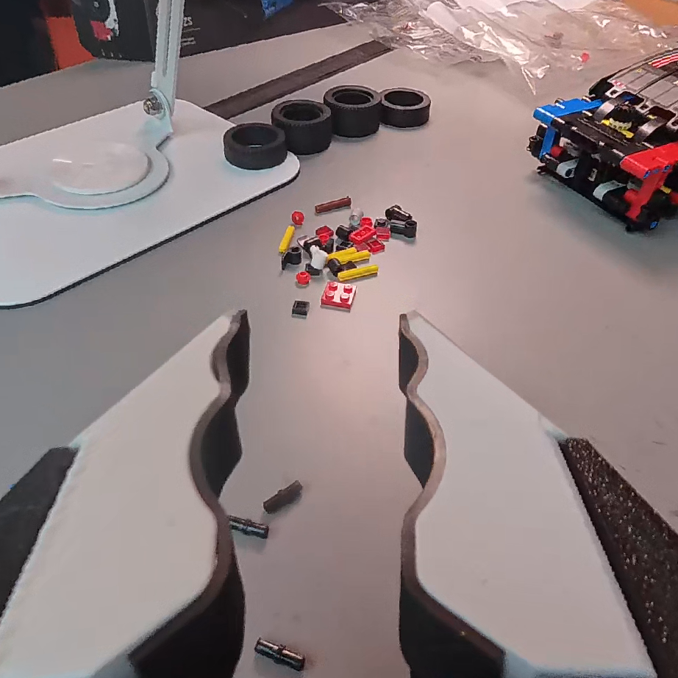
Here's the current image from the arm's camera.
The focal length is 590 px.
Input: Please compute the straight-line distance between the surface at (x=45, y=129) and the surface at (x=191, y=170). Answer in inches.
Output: Around 5.3in, point to point.
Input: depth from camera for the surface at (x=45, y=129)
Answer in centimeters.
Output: It's roughly 45.1cm from the lens.
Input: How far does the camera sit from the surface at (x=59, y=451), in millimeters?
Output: I'd say 91mm.
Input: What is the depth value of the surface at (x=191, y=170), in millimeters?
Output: Around 405mm.
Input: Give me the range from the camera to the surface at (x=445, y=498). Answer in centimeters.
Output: Estimated at 8.3cm.
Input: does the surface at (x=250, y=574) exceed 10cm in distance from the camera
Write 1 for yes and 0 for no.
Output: 1
